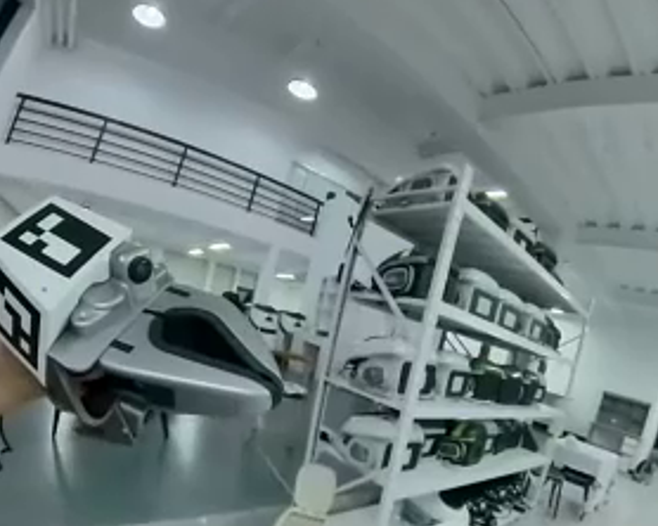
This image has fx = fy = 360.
Pick the nearer of pixel (271, 117) and pixel (235, 515). Tell me briefly.
Answer:
pixel (235, 515)
Pick the nearer of pixel (216, 219) and pixel (604, 235). Tell me briefly.
Answer:
pixel (604, 235)
Pick the nearer of pixel (566, 228) and pixel (294, 110). Tell me briefly.
Answer:
pixel (566, 228)
How far off is pixel (517, 413) from whoever took this picture? A rough figure will do. Tell me briefly.
Answer:
I'd say 1.8 m.
How far is pixel (294, 110) away from pixel (566, 228)? A rough figure will do. Tell me briefly.
Answer:
Somewhere around 5.4 m.
